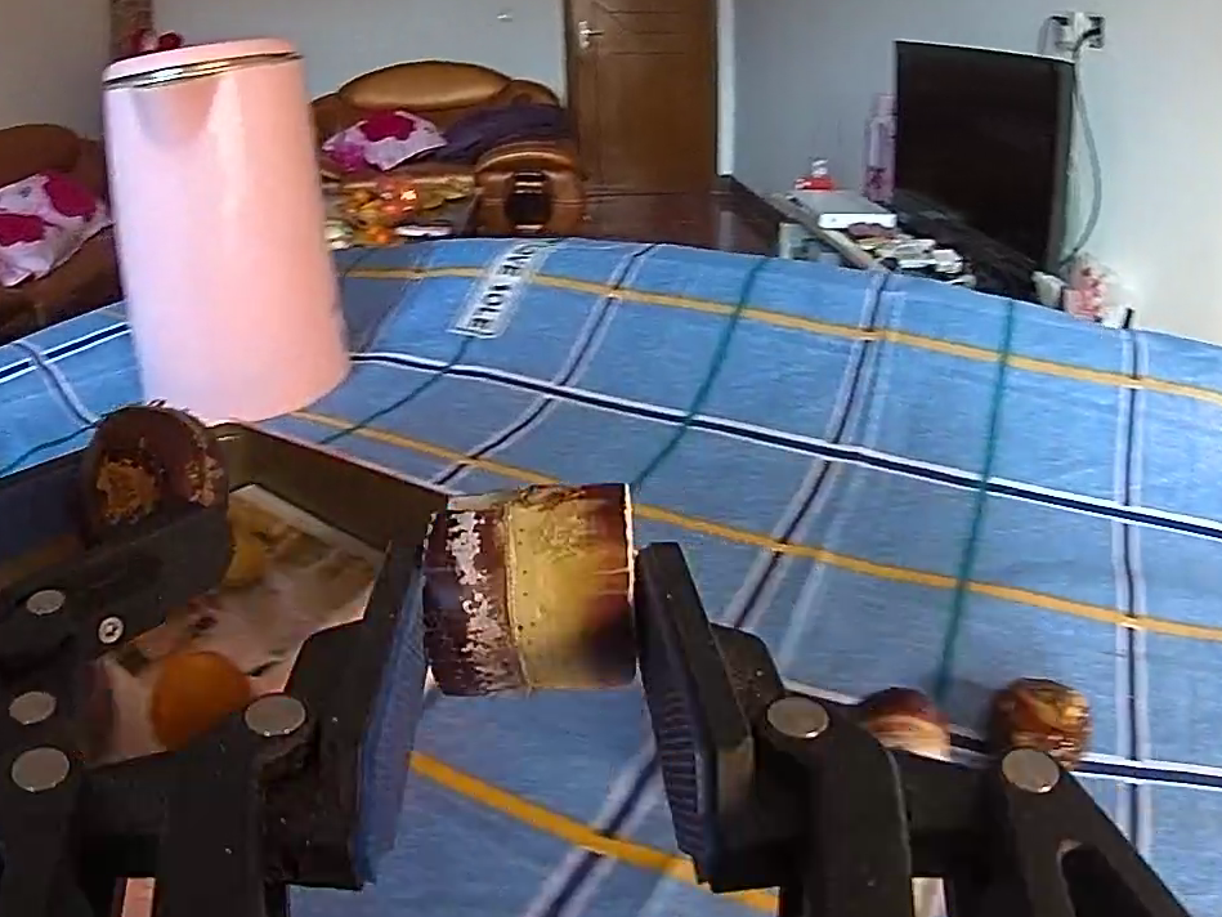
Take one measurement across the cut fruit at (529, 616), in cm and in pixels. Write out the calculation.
Actual size ~ 3.1 cm
Edges: (527, 487), (531, 692)
Apparent size = sqrt((531 - 527)**2 + (692 - 487)**2) = 205 px
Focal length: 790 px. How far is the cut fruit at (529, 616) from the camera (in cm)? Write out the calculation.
Depth = focal length * actual size / apparent size = 790 * 3.1 / 205 = 11.9 cm
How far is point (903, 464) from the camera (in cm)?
35.3
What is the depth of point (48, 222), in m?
2.457
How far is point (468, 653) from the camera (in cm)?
11.1
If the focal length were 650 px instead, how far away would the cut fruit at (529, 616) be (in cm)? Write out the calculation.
Depth = focal length * actual size / apparent size = 650 * 3.1 / 205 = 9.8 cm
